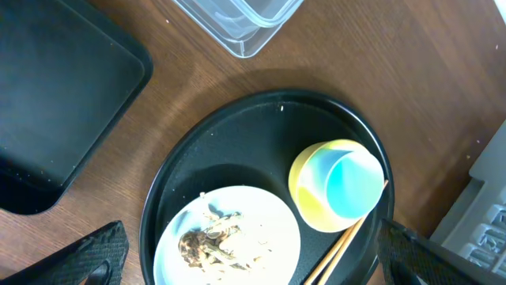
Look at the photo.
Q1. I need the distance from the fingertips to the small black tray at [239, 149].
(A) 5.8 inches
(B) 3.7 inches
(C) 14.1 inches
(D) 9.0 inches
A1. D

Q2. I need the distance from the fingertips to the light-blue cup at [346, 179].
(A) 4.8 inches
(B) 7.0 inches
(C) 10.3 inches
A2. C

Q3. I need the distance from the fingertips to the yellow bowl at [319, 216].
(A) 16.8 inches
(B) 9.1 inches
A3. B

